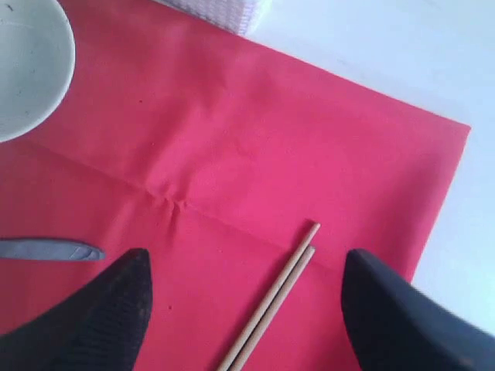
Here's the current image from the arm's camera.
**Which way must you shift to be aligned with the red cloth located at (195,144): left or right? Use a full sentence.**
To bring the tool in line with the red cloth located at (195,144), nudge it left.

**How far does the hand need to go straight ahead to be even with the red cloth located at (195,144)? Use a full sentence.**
Along the tool axis, the red cloth located at (195,144) sits beyond the tool tip by 0.206 m.

